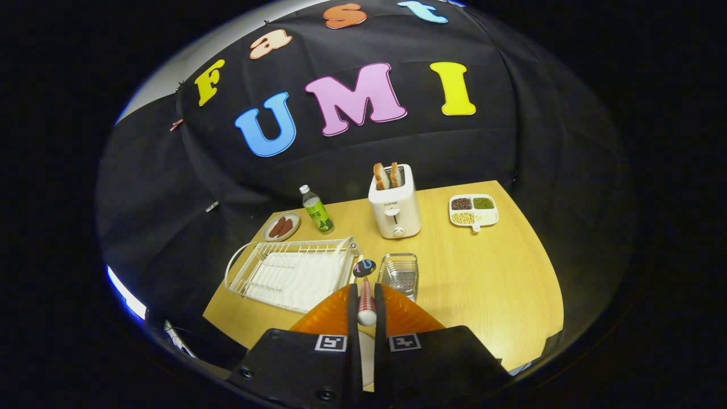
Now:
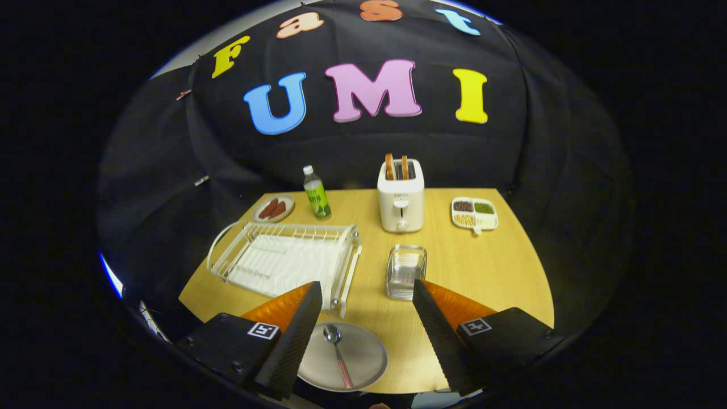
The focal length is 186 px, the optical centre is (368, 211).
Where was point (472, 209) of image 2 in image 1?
[471, 205]
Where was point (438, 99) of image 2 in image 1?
[421, 97]
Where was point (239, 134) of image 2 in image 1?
[238, 159]
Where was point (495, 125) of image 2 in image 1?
[484, 114]
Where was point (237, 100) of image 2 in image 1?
[229, 126]
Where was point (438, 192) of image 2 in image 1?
[435, 192]
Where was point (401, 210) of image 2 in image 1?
[394, 217]
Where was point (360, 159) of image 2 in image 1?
[356, 169]
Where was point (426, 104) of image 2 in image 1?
[410, 104]
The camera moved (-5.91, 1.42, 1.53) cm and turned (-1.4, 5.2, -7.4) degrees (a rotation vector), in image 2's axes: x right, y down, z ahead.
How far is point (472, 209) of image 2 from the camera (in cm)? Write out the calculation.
In image 1: (471, 205)
Lens distortion: too large to triangulate
Estimated depth ≈ 52.7 cm
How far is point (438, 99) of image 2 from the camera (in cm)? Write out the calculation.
In image 1: (421, 97)
Lens distortion: too large to triangulate
Estimated depth ≈ 53.9 cm
